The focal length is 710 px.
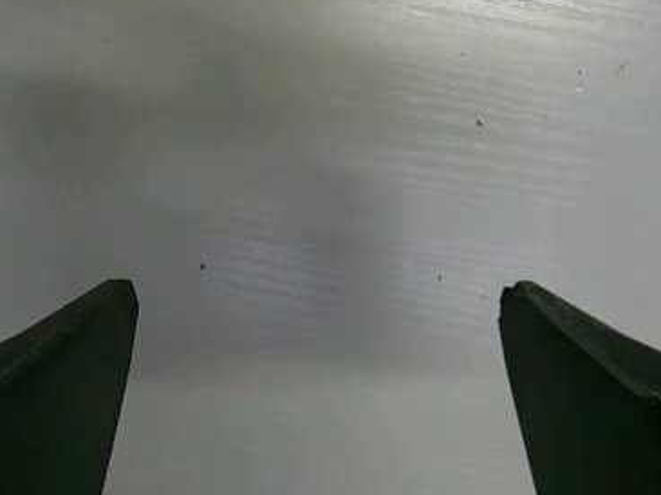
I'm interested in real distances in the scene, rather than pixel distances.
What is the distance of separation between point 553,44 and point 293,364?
0.120m

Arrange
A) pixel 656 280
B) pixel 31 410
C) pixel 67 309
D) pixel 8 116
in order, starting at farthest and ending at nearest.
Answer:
pixel 656 280 → pixel 8 116 → pixel 67 309 → pixel 31 410

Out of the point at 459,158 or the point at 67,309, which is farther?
the point at 459,158

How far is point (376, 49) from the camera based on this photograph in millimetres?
186

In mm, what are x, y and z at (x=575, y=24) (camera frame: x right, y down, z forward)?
(66, -60, 187)

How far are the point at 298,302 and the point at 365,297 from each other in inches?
0.79

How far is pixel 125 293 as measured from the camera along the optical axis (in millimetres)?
144

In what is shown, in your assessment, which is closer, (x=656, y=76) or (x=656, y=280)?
(x=656, y=76)

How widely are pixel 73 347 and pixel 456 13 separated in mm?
128

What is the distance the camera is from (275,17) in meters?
0.181

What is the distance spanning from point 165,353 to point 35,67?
90 millimetres

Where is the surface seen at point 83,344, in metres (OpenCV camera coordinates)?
(-0.041, 0.016, 0.118)

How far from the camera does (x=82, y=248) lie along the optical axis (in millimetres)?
202

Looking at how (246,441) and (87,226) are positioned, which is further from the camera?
(246,441)

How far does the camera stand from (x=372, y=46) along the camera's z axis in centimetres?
18.5

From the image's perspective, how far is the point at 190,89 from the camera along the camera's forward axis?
187mm

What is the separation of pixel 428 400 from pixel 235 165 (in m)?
0.098

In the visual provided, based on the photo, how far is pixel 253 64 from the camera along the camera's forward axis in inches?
7.29

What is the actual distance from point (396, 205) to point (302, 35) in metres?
0.055

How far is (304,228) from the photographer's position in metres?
0.204

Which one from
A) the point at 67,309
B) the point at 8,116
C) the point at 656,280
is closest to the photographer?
the point at 67,309

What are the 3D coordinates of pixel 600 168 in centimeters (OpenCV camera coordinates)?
(7.8, -2.3, 20.3)

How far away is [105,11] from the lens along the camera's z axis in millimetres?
177
